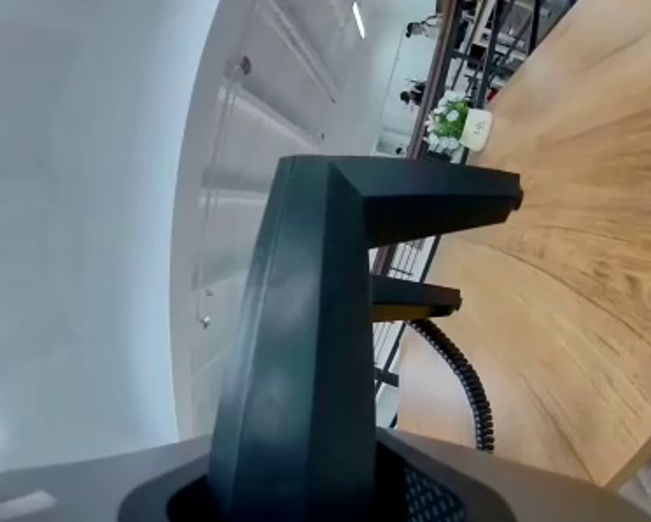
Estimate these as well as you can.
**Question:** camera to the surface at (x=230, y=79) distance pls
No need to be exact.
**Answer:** It's 309 centimeters away.

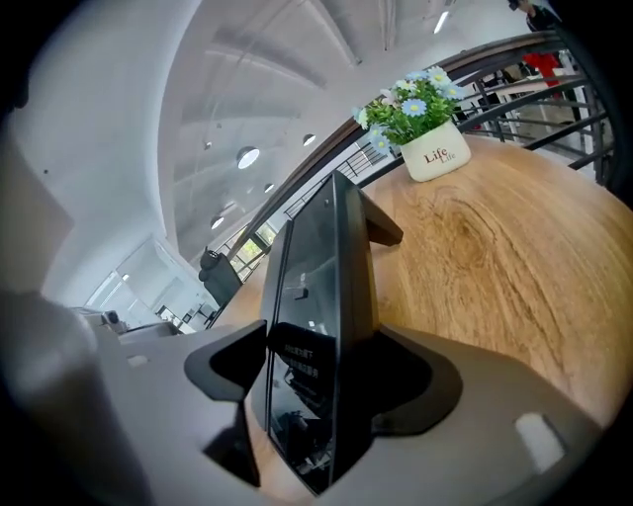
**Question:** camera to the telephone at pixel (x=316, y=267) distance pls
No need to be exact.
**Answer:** It's 11 centimeters away.

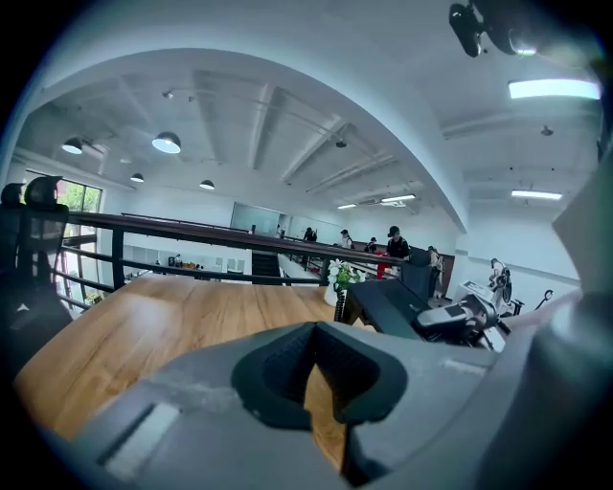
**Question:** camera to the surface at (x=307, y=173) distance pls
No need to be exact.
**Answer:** It's 540 centimeters away.

